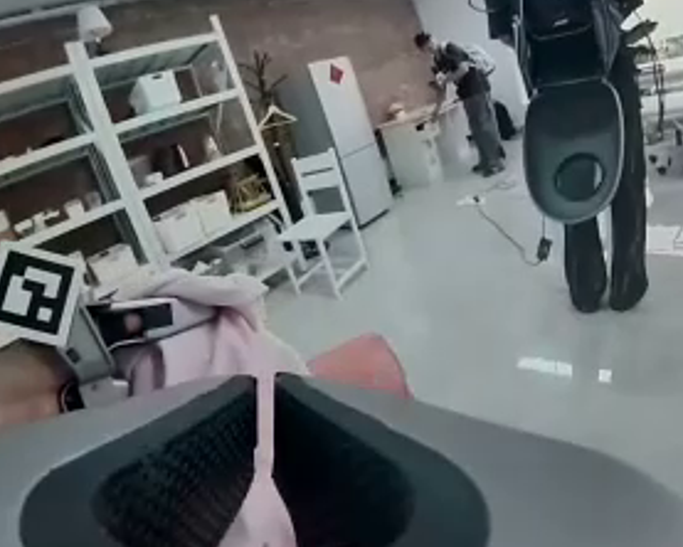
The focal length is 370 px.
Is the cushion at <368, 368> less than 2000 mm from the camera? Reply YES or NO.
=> YES
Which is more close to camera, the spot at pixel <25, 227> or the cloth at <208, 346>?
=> cloth at <208, 346>
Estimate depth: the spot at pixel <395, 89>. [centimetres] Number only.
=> 562.4
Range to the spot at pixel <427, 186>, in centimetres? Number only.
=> 510.7
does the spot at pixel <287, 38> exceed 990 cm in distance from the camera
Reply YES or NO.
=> NO
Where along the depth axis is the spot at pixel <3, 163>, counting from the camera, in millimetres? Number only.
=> 1714
